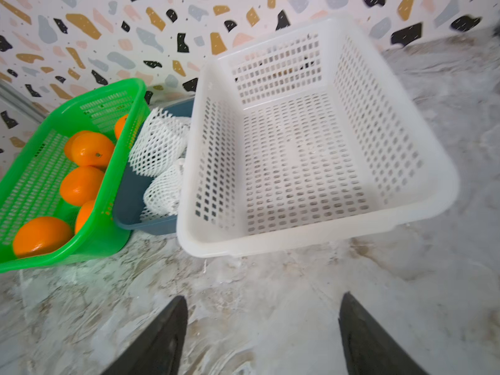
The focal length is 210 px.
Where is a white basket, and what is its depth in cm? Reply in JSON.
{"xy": [318, 160], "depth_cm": 33.6}
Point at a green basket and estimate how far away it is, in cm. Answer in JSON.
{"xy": [25, 198], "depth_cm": 40.5}
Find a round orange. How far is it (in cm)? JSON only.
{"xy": [81, 184], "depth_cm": 39.1}
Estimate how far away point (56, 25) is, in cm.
46.7
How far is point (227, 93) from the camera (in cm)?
41.5
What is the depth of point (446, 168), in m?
0.178
